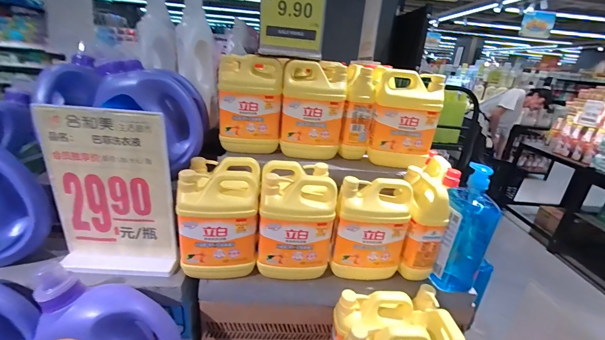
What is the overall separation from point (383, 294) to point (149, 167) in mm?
512

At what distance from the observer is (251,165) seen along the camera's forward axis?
0.613 meters

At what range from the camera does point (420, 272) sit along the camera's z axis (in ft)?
2.030

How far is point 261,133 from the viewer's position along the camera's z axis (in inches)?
27.31

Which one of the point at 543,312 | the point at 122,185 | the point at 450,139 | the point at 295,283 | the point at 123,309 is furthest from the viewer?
the point at 450,139

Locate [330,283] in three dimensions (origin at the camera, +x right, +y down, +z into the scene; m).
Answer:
(0.060, 0.246, 0.617)

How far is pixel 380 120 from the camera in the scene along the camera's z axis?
0.679 meters

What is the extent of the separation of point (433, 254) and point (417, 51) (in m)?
0.784

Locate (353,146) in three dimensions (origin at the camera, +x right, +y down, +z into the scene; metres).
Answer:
(0.129, -0.059, 0.718)

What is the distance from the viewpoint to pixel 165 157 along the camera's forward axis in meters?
0.526

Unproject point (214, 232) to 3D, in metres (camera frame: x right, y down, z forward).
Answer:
(-0.163, 0.116, 0.529)

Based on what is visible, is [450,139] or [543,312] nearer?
[543,312]

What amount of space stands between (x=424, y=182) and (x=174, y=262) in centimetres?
54.9

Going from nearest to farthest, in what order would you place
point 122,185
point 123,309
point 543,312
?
point 123,309 < point 122,185 < point 543,312

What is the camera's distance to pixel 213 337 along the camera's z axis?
24.77 inches

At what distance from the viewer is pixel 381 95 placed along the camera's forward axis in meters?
0.667

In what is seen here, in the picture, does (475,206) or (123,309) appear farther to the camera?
(475,206)

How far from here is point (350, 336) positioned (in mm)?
473

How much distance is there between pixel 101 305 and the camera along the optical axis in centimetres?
47.6

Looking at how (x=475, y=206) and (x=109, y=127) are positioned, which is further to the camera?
(x=475, y=206)

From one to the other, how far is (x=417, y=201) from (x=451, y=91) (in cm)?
77.7

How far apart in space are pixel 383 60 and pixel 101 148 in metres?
1.144

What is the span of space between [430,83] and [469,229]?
0.332 meters
